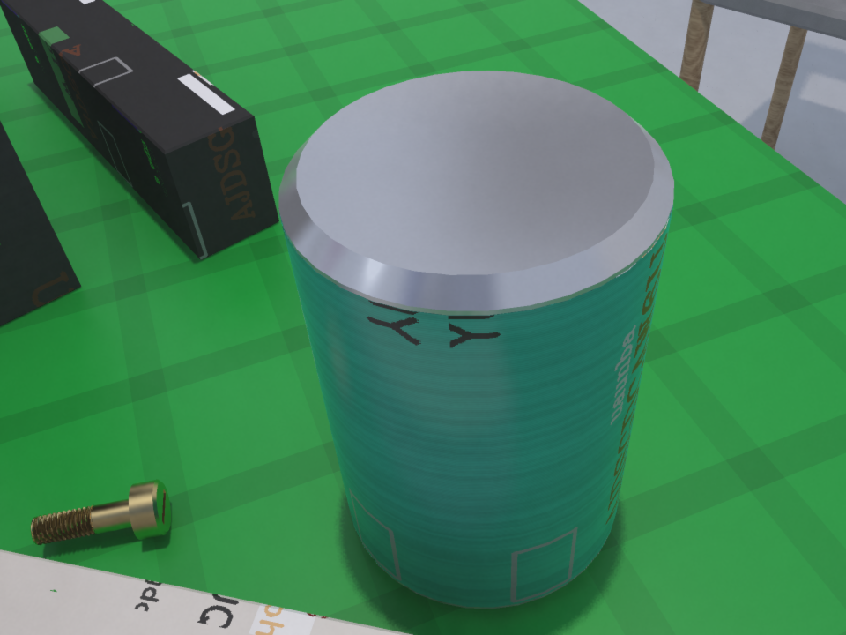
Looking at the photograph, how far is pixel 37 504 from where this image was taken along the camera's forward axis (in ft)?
0.769

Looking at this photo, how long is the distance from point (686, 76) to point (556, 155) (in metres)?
1.046

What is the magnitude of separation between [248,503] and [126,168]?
6.80 inches

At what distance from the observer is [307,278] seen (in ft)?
0.473

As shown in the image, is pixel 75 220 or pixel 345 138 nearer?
pixel 345 138

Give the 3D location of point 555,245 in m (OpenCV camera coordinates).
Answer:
(0.022, -0.012, 0.131)

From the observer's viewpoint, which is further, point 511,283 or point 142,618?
point 142,618

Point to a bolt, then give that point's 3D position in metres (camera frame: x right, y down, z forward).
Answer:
[110, 517], at (-0.084, 0.053, 0.217)

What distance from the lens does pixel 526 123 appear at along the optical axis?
158 millimetres

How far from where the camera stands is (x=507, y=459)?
0.156 metres

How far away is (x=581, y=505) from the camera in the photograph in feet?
0.586

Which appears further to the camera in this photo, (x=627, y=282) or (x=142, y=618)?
(x=142, y=618)

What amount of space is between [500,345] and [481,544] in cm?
6.3

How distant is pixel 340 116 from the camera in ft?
0.540

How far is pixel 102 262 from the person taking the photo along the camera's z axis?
12.28 inches

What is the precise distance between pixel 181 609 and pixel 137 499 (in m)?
0.060

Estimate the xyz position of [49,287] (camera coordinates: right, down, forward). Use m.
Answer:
(-0.135, -0.011, 0.293)

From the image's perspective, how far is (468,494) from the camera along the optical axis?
0.538 ft
